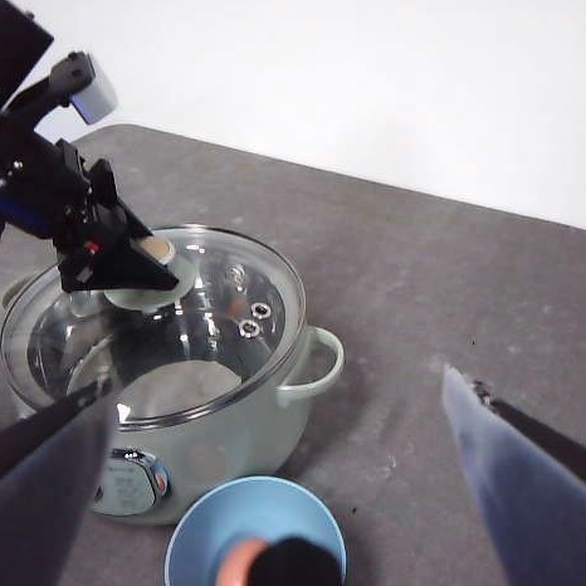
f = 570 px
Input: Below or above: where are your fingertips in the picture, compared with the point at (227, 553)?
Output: above
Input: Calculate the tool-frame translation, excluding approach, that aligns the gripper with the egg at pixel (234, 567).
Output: 3.6 centimeters to the left, 26.5 centimeters down
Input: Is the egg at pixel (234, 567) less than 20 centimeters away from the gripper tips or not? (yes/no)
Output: no
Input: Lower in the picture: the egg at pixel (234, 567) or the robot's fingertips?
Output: the egg at pixel (234, 567)
